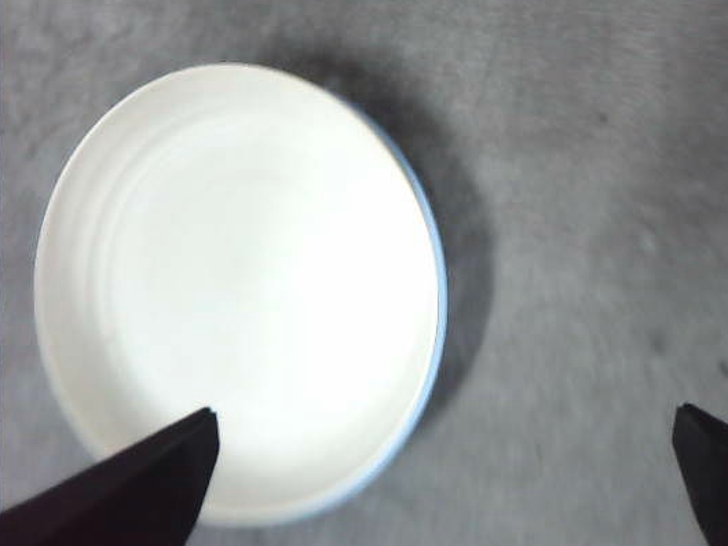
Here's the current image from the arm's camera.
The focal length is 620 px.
Input: How far must the end effector move forward until its tips are level with the white plate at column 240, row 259?
(a) 40mm
(b) 84mm
(c) 365mm
(d) 175mm
Output: d
Input: For the next grasp on the white plate, shift left or shift right?
(a) right
(b) left
Output: b
